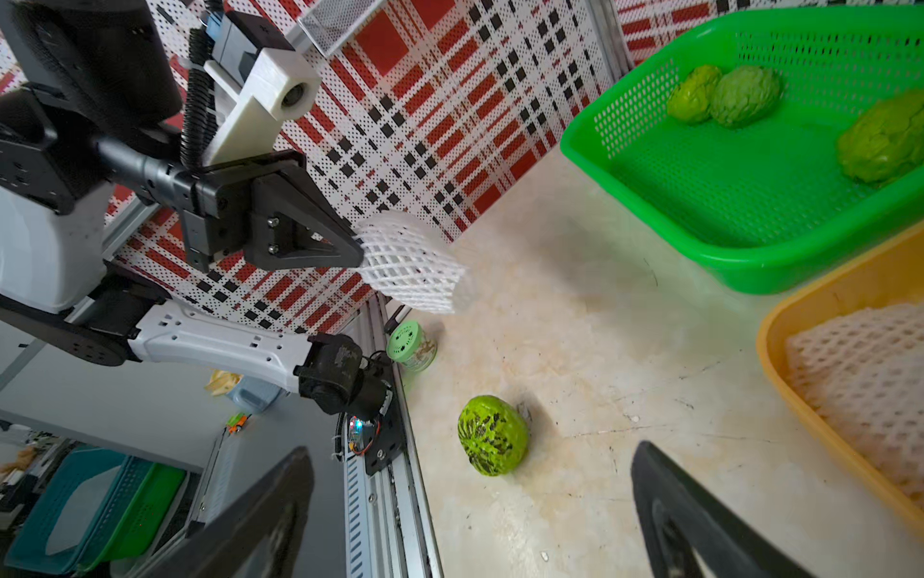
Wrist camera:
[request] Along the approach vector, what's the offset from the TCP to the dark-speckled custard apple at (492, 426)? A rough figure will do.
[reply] 17cm
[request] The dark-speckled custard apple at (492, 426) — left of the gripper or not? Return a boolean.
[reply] false
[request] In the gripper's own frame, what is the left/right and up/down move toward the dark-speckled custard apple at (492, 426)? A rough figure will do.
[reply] 3cm right, 18cm down
